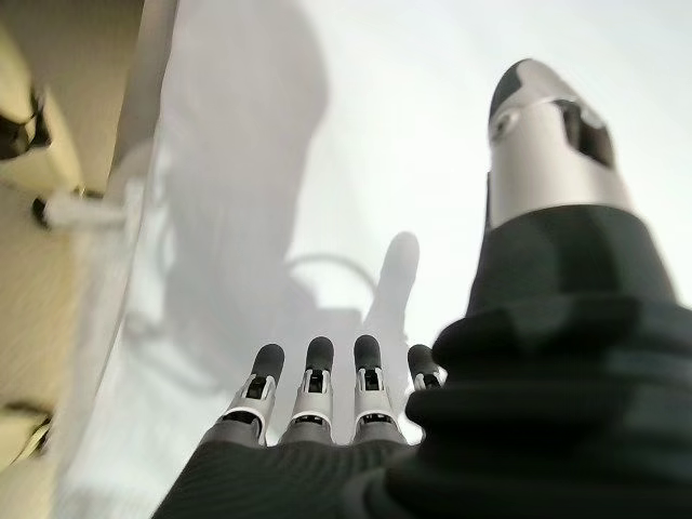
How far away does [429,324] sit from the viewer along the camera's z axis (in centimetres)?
20.0

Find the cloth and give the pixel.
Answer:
[356,131]
